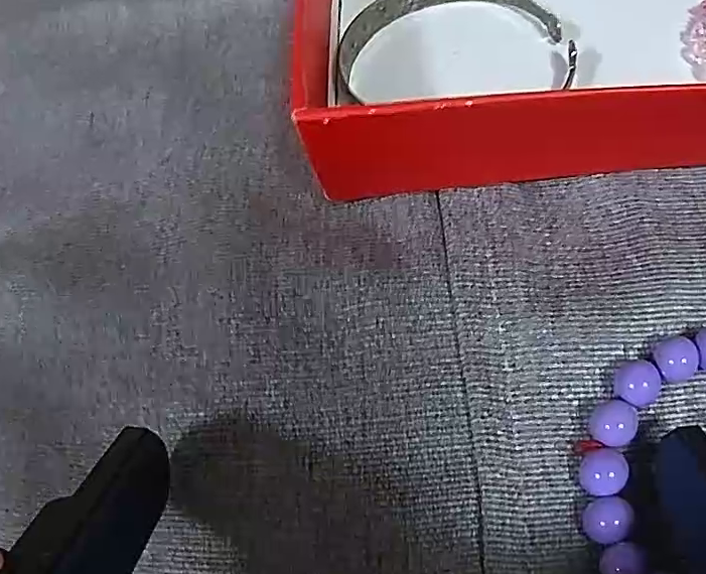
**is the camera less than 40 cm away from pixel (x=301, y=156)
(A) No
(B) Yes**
(B)

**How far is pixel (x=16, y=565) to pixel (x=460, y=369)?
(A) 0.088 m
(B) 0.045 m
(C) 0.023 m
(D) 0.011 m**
(A)

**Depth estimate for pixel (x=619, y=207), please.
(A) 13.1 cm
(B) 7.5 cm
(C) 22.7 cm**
(A)

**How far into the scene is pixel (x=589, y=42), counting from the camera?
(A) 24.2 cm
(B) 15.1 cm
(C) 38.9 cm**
(B)

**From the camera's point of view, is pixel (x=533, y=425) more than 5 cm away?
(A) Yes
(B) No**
(A)

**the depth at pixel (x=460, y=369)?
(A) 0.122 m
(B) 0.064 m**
(A)

